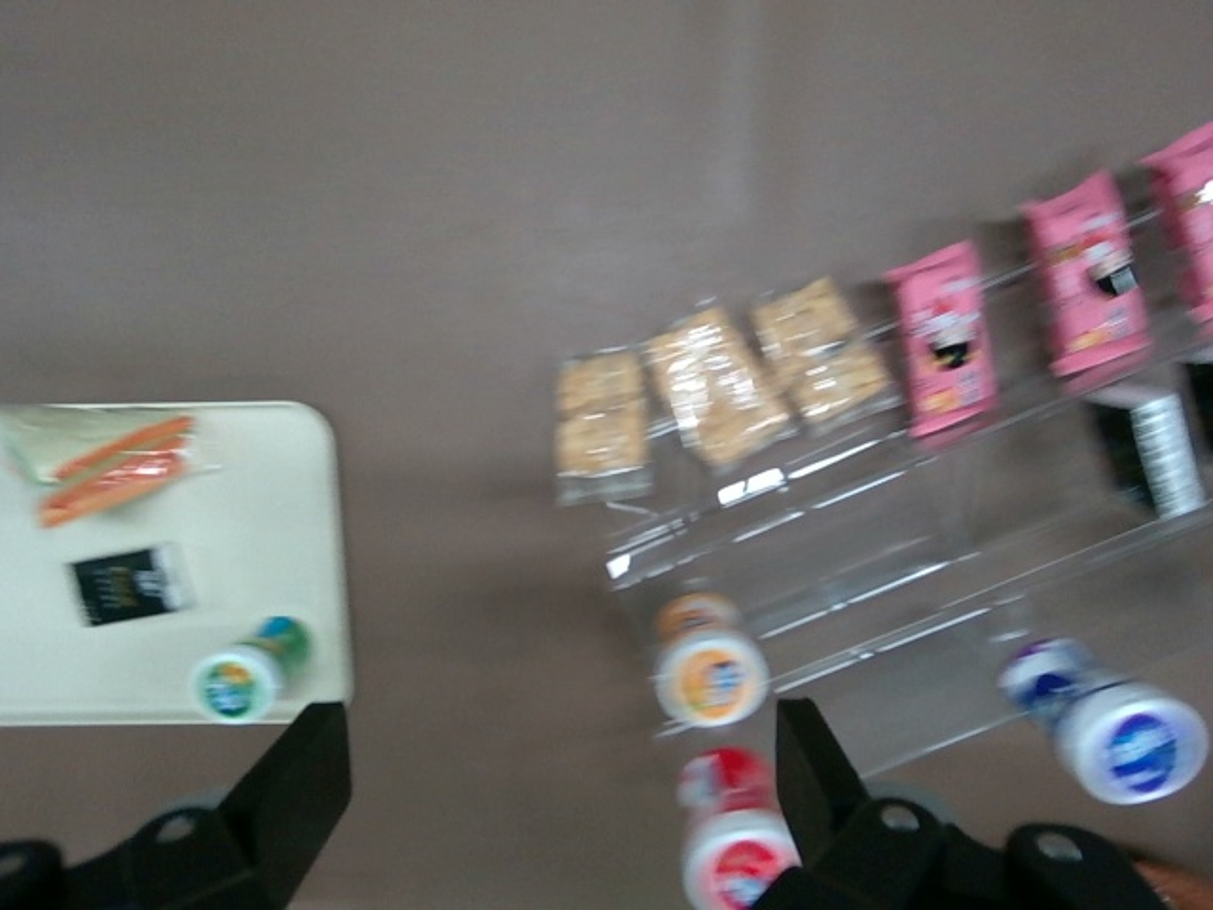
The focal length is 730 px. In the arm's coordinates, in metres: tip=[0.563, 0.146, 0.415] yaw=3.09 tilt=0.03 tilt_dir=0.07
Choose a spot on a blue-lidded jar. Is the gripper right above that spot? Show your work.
Blue-lidded jar: pixel (1134, 744)
Where the gripper would land: (620, 463)
Error right in the image ≈ 0.258 m
Error up in the image ≈ -0.122 m
Image right, in the arm's axes = (cos(yaw), sin(yaw)) = (cos(3.09), sin(3.09)) = (-0.999, 0.052)
Image up, in the arm's axes = (-sin(yaw), cos(yaw)) = (-0.052, -0.999)
Move = error right × image right + error up × image up = 0.258 × (-0.999, 0.052) + (-0.122) × (-0.052, -0.999) = (-0.251, 0.135) m
Target = tip + move = (0.563, 0.146) + (-0.251, 0.135) = (0.312, 0.281) m
Distance to move = √((-0.251)² + 0.135²) = 0.285 m
Lined up (within 0.02 m)? 0.285 ≥ 0.02, so no
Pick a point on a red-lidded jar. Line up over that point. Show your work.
Red-lidded jar: pixel (734, 854)
Where the gripper would land: (620, 463)
Error right in the image ≈ 0.059 m
Error up in the image ≈ -0.176 m
Image right, in the arm's axes = (cos(yaw), sin(yaw)) = (cos(3.09), sin(3.09)) = (-0.999, 0.052)
Image up, in the arm's axes = (-sin(yaw), cos(yaw)) = (-0.052, -0.999)
Move = error right × image right + error up × image up = 0.059 × (-0.999, 0.052) + (-0.176) × (-0.052, -0.999) = (-0.050, 0.179) m
Target = tip + move = (0.563, 0.146) + (-0.050, 0.179) = (0.513, 0.325) m
Distance to move = √((-0.050)² + 0.179²) = 0.186 m
Lined up before the move (within 0.02 m)? 0.186 ≥ 0.02, so no
